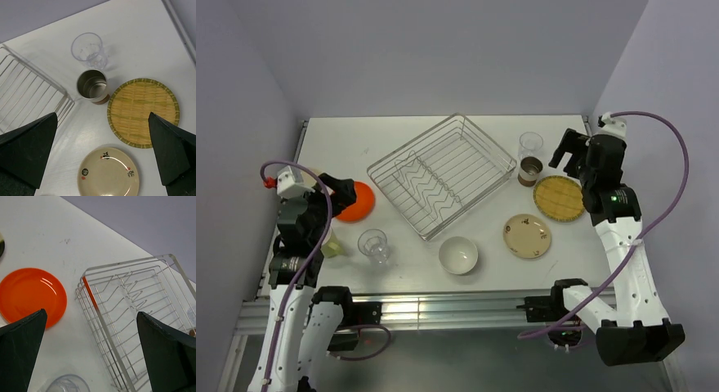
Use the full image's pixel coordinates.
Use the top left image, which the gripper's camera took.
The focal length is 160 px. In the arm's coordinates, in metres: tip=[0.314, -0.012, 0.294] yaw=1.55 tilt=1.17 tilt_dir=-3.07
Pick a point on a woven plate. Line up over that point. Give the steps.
Woven plate: at (143, 112)
Going straight down, the gripper lands at: (129, 134)
Gap right in the image ≈ 0.037 m
Gap up in the image ≈ 0.056 m
Image right, in the arm's axes = (cos(yaw), sin(yaw)) = (cos(1.55), sin(1.55)) = (0.021, 1.000)
Image up, in the arm's axes = (-sin(yaw), cos(yaw)) = (-1.000, 0.021)
Move = gap right × image right + gap up × image up = 0.037 × (0.021, 1.000) + 0.056 × (-1.000, 0.021) = (-0.055, 0.038) m
Goal = tip + move = (0.314, -0.012) + (-0.055, 0.038) = (0.259, 0.026) m
Distance to move = √((-0.055)² + 0.038²) = 0.067 m
Lined up before moving (within 0.02 m)? 0.067 ≥ 0.02, so no
